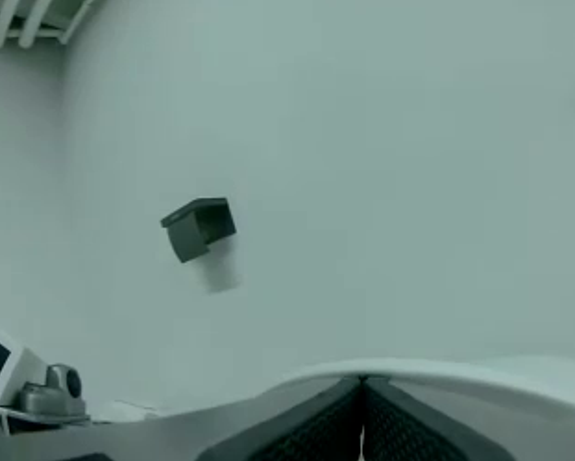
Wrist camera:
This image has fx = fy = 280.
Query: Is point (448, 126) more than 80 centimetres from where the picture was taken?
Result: No
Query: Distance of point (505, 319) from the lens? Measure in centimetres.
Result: 43.6 centimetres
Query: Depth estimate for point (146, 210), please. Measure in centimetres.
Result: 102.6 centimetres
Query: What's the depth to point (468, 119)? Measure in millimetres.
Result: 443 millimetres
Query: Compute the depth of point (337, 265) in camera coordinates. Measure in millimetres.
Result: 632 millimetres
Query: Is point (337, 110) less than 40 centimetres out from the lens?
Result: No
